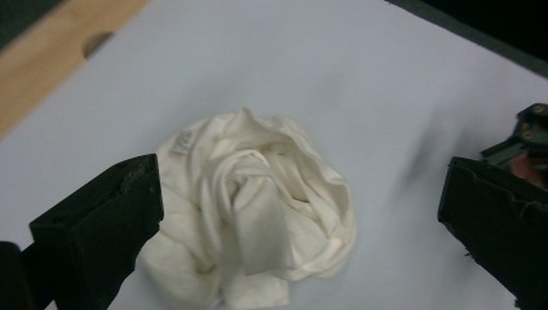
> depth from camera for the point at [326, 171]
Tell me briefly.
That's 21.4 centimetres.
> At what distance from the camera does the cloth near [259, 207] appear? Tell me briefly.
18.9 centimetres from the camera.
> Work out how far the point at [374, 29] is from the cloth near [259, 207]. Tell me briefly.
Roughly 28.8 centimetres in a straight line.
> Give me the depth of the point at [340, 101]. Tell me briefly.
Somewhere near 31.0 centimetres.
